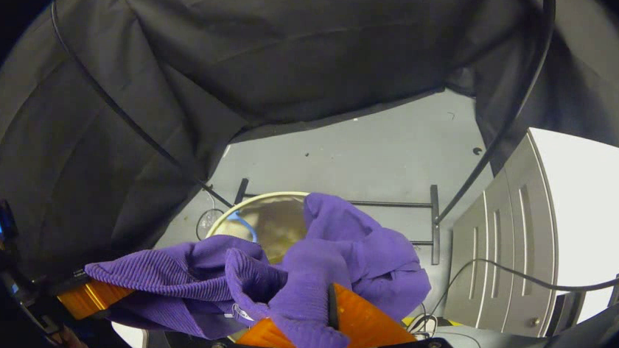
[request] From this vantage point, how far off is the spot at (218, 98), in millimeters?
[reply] 1221 mm
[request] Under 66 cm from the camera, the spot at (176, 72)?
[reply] no
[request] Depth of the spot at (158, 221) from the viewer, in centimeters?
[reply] 111.1 cm
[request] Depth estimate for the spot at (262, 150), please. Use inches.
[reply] 52.6 in
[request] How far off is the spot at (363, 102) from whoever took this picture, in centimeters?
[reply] 127.1 cm
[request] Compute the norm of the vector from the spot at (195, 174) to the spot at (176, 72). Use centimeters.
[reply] 66.9 cm
